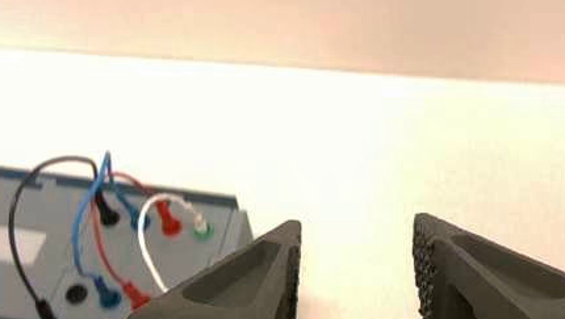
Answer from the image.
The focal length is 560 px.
**Identify whichever of the spot at pixel <204, 3> and the spot at pixel <1, 179> lies farther from the camera.**
the spot at pixel <204, 3>

**Give me the depth of the spot at pixel <431, 168>.**
50.2 cm

**Find the real distance, not the image one, between the spot at pixel <63, 267> and the spot at pixel <325, 45>.**
32.0 cm

**Could you estimate how far the spot at pixel <218, 142> is from the camera?**
54.6 cm

